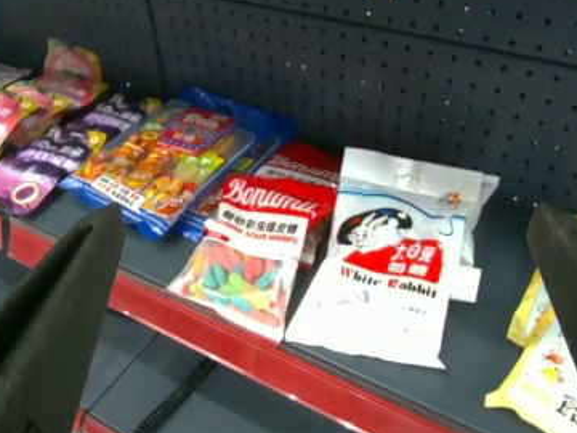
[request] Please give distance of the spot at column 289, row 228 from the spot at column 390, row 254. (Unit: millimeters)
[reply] 100
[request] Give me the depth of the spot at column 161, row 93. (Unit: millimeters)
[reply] 797
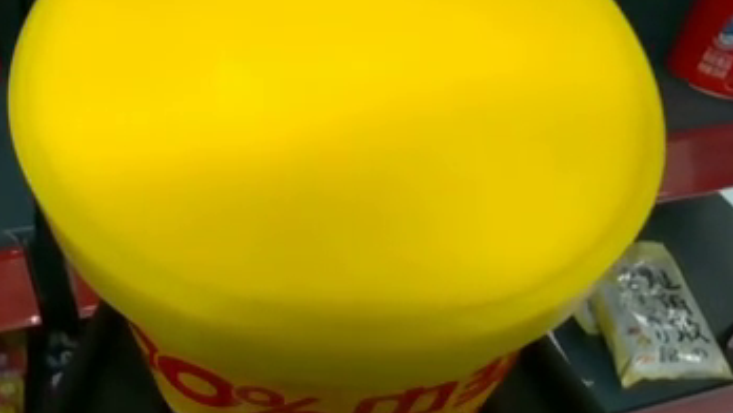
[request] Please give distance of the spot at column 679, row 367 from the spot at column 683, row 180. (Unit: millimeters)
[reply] 459
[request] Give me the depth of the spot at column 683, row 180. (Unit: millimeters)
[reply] 429
